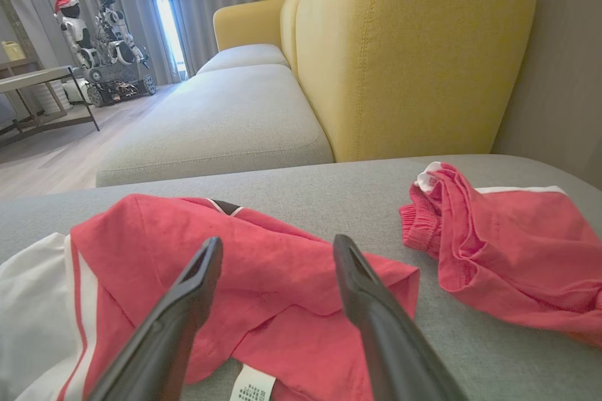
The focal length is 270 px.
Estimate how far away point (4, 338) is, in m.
0.157
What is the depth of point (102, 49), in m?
2.902
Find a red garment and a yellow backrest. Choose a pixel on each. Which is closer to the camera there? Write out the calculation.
Red garment: at (277, 326), depth ≈ 19.1 cm
Yellow backrest: at (408, 63), depth ≈ 44.9 cm
Depths: 19.1 < 44.9
Closer to the camera: red garment
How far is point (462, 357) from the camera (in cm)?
17.7
